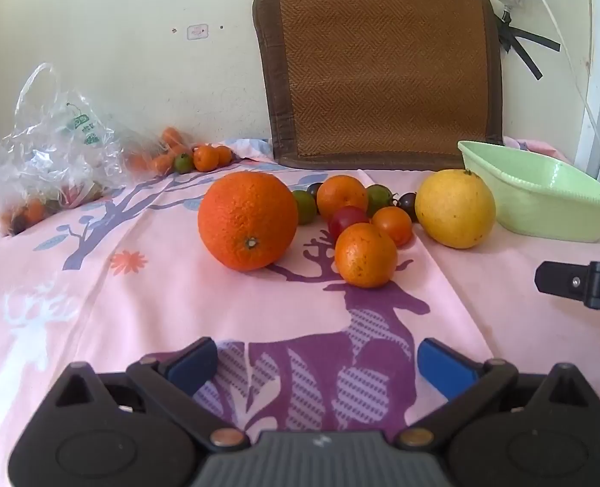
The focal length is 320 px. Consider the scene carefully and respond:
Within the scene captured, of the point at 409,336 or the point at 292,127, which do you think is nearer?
the point at 409,336

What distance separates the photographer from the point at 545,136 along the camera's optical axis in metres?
0.469

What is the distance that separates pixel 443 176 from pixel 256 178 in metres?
0.131

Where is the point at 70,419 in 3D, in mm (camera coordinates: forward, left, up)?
(53, 56, -40)

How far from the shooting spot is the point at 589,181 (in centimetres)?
25.6

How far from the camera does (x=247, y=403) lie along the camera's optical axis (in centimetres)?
12.5

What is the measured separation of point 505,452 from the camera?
0.043m

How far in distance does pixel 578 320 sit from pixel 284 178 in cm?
33.0

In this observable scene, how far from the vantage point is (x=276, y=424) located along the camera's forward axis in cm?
11.6

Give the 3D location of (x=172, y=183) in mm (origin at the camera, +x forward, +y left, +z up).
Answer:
(374, 159, 76)

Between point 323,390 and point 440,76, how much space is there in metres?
0.476

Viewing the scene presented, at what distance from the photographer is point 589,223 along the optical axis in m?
0.208

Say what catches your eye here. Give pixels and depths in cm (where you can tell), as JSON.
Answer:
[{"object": "clear plastic bag", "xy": [43, 152]}, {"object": "empty light green basket", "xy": [541, 195], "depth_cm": 20.4}, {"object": "white cable", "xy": [571, 67]}, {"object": "yellow citrus fruit", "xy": [456, 207], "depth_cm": 19.9}, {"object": "brown woven mat", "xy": [378, 71], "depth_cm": 41.9}]

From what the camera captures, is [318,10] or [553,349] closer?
[553,349]

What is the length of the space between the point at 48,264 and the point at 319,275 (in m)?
0.244

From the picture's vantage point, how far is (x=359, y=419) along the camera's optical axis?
0.380ft

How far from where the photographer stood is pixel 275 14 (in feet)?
1.240
